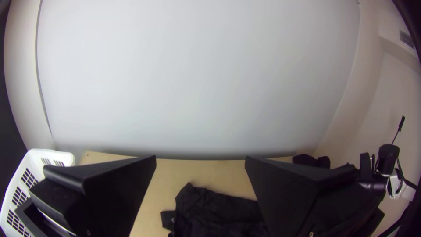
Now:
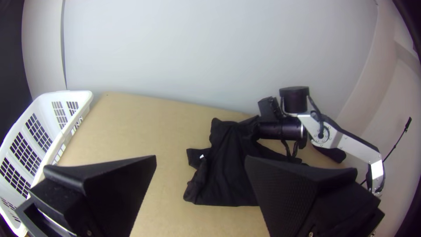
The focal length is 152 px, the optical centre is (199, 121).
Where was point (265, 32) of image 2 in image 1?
[235, 72]
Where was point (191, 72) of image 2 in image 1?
[163, 125]
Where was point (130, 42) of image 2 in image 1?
[101, 100]
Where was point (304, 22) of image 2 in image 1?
[279, 51]
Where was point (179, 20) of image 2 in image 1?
[142, 75]
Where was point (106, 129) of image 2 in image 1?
hidden
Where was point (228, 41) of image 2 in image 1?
[196, 90]
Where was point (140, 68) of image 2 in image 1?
[115, 125]
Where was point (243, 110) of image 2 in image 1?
[222, 153]
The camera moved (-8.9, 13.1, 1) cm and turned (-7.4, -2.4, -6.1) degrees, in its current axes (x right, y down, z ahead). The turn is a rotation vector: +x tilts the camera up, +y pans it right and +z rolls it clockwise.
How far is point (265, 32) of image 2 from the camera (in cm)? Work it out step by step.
In image 1: (235, 72)
Lens distortion: too large to triangulate
Depth by eye ≈ 50.6 cm
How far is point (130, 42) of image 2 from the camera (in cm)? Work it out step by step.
In image 1: (101, 100)
Lens distortion: too large to triangulate
Depth by eye ≈ 52.6 cm
